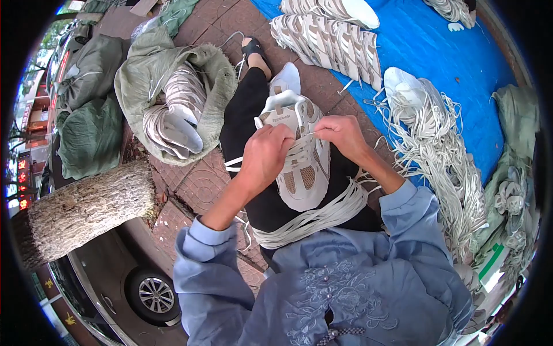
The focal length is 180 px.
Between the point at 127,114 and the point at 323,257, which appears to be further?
the point at 127,114

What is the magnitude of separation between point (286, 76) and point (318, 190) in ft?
1.648

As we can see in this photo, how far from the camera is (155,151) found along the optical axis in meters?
0.626

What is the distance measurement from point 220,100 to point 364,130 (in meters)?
0.592

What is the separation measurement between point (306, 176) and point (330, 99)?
454mm

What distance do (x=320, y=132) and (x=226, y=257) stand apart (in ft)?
1.021

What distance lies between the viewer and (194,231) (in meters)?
0.254

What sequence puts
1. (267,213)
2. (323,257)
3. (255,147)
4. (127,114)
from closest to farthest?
(255,147)
(323,257)
(267,213)
(127,114)

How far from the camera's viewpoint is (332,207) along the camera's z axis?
35.0 centimetres

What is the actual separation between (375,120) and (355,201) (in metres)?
0.438

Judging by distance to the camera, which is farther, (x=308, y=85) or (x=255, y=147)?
(x=308, y=85)

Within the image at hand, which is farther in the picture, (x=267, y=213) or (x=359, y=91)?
(x=359, y=91)

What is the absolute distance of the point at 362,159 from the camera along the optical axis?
0.910 feet

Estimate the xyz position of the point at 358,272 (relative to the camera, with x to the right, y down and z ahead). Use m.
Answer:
(0.117, 0.145, 0.206)

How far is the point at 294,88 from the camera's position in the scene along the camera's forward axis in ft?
2.090

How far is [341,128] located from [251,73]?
16.26 inches

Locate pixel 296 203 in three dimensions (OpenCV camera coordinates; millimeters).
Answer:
(35, 59, 330)

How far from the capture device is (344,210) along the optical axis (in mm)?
345

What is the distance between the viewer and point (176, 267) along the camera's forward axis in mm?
243

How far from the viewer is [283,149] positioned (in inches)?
10.24

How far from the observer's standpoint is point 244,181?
254 mm

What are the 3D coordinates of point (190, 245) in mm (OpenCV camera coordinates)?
(-144, 121, 250)

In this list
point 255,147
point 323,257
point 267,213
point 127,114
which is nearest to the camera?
point 255,147
